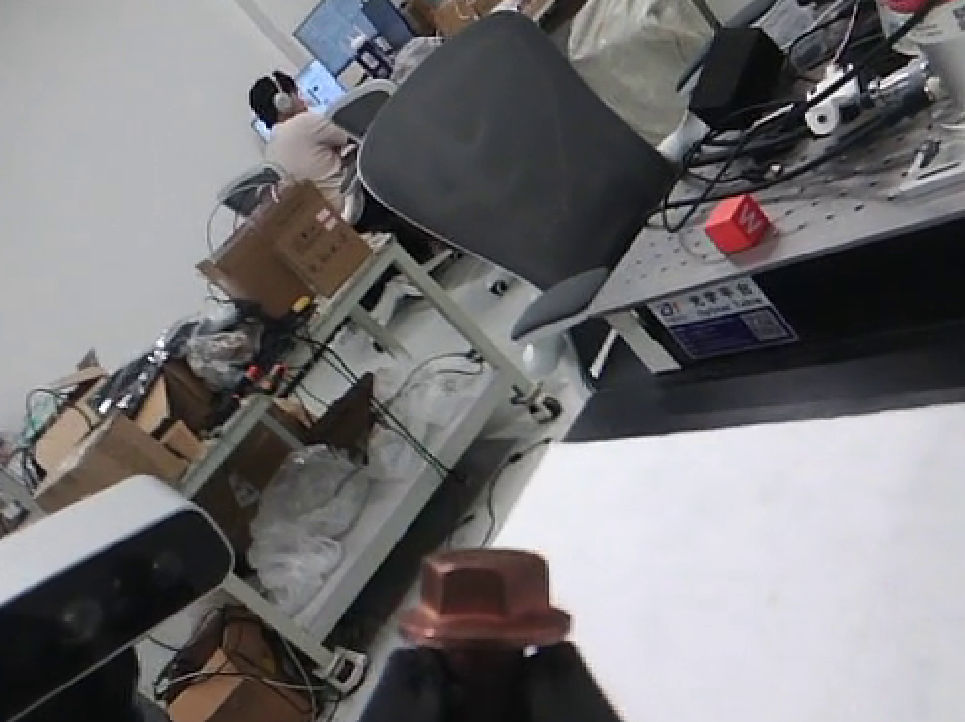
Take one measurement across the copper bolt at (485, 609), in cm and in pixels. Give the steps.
Physical size: about 1.0 cm
Edge pixels: (485, 551), (485, 648)
Apparent size = 648 - 551 = 97 px
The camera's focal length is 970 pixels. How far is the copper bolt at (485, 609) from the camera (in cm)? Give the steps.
Distance from the camera = focal length * physical size / apparent size = 970 * 1.0 / 97 = 10.0 cm
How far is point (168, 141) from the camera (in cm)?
349.8
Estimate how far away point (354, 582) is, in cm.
236.1
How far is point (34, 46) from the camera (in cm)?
332.5
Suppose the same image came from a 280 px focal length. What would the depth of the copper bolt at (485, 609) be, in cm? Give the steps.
Distance from the camera = focal length * physical size / apparent size = 280 * 1.0 / 97 = 2.9 cm
